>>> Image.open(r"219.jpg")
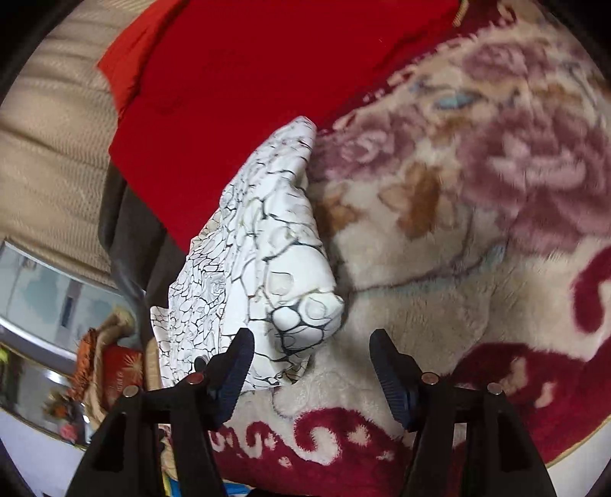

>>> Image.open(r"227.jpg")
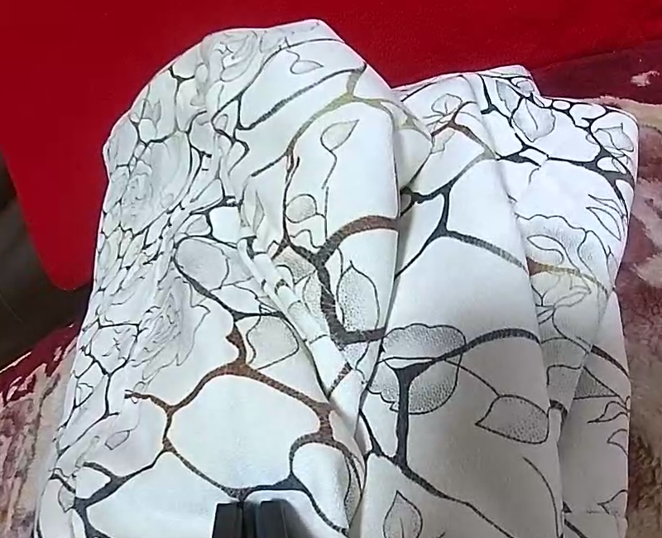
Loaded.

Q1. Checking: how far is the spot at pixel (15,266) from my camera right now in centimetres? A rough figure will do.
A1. 50

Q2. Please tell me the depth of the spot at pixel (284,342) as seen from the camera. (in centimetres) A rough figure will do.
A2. 13

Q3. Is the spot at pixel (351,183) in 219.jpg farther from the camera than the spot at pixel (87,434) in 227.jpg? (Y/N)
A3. Y

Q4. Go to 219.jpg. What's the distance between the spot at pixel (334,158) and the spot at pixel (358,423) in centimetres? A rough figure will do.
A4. 23

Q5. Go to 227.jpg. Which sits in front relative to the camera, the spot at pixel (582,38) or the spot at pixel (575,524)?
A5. spot at pixel (575,524)

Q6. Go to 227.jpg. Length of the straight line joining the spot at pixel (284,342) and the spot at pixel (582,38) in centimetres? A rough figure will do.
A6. 31

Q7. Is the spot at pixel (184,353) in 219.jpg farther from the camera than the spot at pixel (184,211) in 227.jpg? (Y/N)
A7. Y

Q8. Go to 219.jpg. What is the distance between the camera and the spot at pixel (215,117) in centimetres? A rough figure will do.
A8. 39

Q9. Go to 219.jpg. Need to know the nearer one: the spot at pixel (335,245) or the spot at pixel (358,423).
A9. spot at pixel (358,423)

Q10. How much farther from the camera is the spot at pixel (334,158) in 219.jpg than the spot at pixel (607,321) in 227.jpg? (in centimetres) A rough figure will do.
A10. 9

